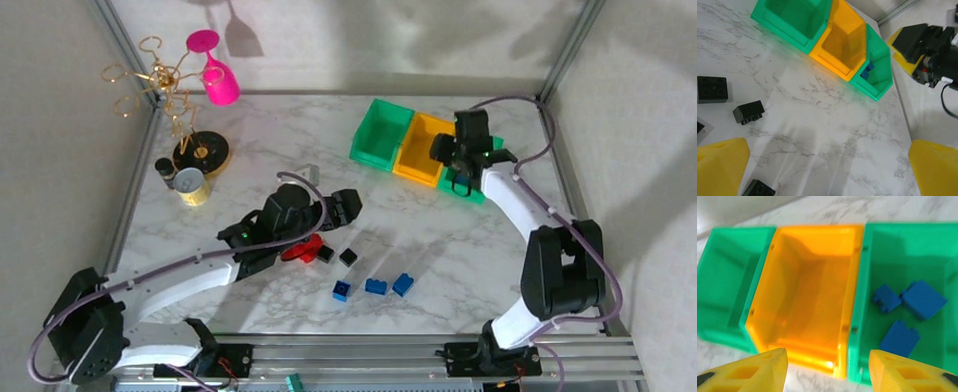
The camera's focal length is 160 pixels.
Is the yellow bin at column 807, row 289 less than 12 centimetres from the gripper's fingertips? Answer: No
